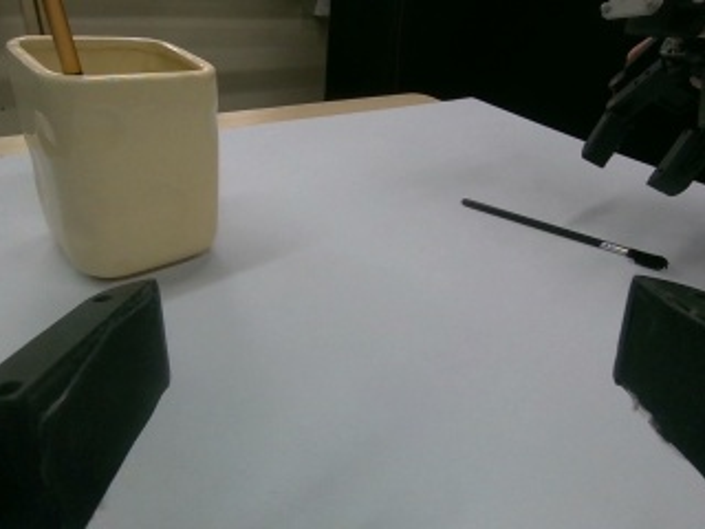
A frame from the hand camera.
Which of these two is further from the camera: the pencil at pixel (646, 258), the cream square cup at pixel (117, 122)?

pencil

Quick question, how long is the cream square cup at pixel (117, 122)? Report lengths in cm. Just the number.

13

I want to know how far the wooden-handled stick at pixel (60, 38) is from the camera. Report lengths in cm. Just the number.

19

